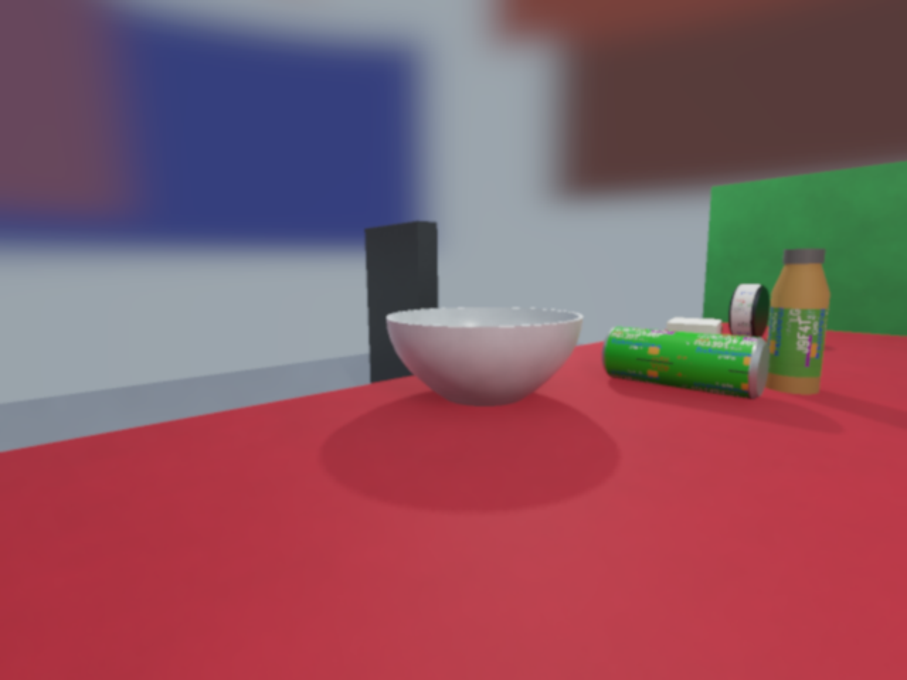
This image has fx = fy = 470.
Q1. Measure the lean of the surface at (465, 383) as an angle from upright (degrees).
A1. about 41 degrees

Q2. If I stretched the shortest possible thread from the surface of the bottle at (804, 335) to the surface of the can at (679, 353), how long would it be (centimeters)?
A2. about 1.9 cm

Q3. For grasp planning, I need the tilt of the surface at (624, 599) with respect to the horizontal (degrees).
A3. about 0 degrees

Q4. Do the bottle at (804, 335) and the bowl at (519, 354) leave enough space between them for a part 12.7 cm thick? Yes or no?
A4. yes

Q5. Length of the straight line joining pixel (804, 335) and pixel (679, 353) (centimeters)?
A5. about 10.7 cm

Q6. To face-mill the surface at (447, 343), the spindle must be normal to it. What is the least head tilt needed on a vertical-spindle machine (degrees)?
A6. about 78 degrees

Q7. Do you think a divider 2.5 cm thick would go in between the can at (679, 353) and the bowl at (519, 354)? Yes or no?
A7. yes

